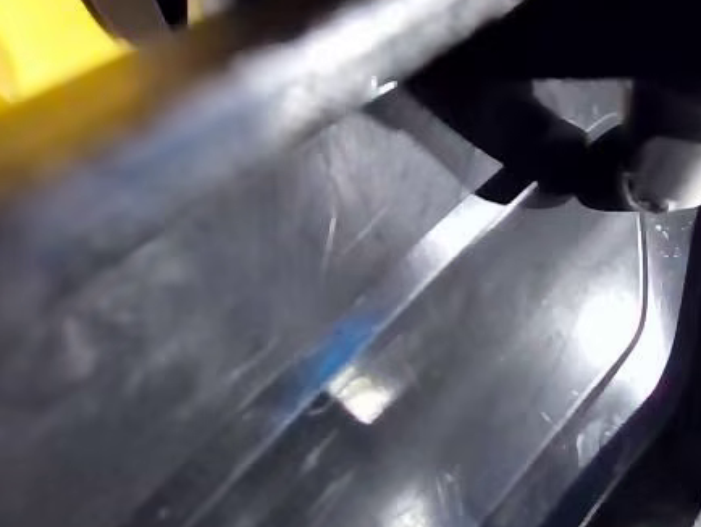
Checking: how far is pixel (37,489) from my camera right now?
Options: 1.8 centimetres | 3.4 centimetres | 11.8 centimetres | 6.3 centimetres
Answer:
6.3 centimetres
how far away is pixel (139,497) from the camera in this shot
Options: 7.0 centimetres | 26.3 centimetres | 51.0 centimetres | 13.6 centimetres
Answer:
7.0 centimetres
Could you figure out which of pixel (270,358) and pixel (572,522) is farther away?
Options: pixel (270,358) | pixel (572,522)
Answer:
pixel (572,522)
